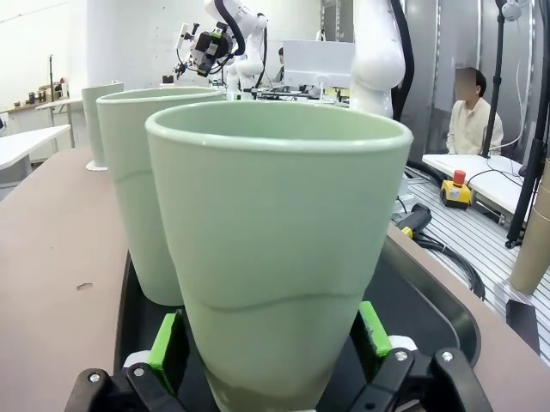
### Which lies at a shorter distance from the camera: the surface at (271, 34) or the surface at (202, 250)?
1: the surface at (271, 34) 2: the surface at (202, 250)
2

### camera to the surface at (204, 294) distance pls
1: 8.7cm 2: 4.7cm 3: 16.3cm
1

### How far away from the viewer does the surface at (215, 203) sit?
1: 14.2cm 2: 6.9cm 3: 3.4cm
2

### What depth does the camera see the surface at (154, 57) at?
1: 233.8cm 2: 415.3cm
2

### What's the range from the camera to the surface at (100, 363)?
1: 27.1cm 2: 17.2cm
2

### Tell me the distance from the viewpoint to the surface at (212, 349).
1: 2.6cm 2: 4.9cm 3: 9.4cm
3

